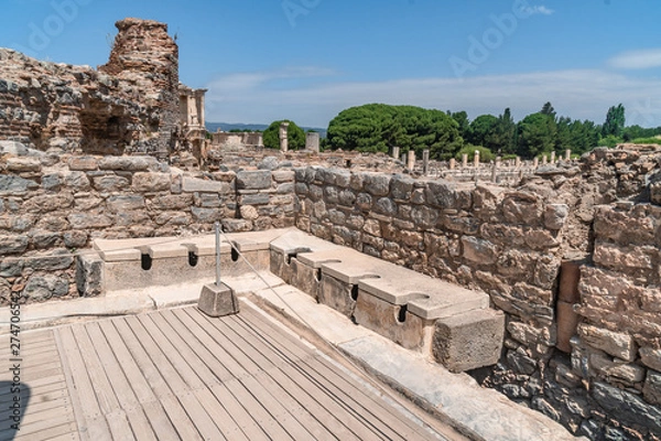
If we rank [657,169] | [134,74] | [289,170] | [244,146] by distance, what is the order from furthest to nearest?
[244,146] → [134,74] → [289,170] → [657,169]

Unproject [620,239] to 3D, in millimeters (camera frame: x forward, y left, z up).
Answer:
(2986, -1885, -125)

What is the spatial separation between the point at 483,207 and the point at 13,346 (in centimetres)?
384

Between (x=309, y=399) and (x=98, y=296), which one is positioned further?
(x=98, y=296)

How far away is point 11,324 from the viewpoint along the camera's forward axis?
3723 mm

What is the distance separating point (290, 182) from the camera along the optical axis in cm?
659

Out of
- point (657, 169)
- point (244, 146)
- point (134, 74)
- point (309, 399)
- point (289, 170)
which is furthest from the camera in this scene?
point (244, 146)

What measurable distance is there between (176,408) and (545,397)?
103 inches

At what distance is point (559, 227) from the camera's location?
3.33 m

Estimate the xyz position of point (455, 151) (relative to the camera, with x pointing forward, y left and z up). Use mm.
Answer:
(61531, -16725, 9210)

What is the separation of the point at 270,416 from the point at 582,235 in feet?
8.71

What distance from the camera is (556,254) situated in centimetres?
339

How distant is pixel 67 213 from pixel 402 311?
386cm

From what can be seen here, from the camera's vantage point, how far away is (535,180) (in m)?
3.95

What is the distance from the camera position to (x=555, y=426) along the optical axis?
3.05m

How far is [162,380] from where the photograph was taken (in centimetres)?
306

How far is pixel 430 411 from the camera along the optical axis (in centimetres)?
288

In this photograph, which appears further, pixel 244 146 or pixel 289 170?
pixel 244 146

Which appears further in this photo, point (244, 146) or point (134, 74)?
point (244, 146)

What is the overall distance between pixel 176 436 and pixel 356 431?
3.25 ft

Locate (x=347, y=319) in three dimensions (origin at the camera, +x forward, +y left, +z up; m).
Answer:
(4.28, -0.16, -0.92)

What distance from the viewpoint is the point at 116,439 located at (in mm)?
2480

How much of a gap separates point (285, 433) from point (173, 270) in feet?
9.94
